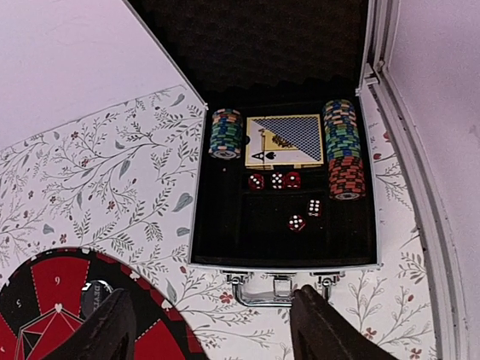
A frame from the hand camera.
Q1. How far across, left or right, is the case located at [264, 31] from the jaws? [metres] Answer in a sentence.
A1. With respect to the gripper tips, the lateral displacement of the case is 0.053 meters right.

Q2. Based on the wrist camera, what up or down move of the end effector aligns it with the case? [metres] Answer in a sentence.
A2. In the tool frame, the up-or-down offset from the tool line to the case is 0.083 meters up.

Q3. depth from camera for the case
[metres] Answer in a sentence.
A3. From where the picture was taken, the case is about 0.258 meters away.

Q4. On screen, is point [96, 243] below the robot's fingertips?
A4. No.

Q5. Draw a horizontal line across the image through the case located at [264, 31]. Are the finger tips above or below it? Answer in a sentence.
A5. In the image, the finger tips are below the case located at [264, 31].

